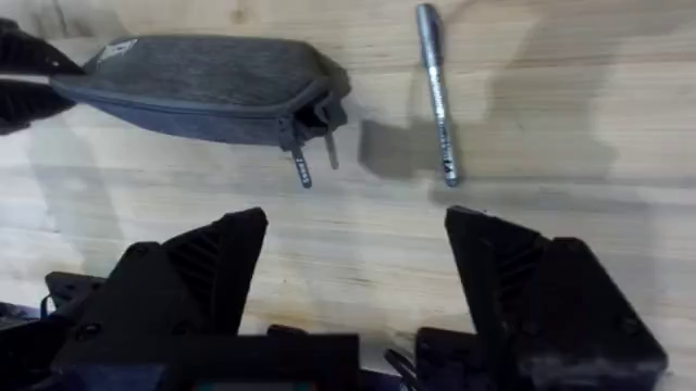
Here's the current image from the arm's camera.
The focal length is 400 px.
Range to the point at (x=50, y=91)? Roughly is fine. roughly 0.32 m
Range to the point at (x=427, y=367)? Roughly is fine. roughly 0.39 m
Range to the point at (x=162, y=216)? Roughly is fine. roughly 0.45 m
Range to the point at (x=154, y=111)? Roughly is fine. roughly 0.29 m
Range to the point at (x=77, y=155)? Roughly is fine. roughly 0.45 m
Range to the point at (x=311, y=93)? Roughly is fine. roughly 0.29 m
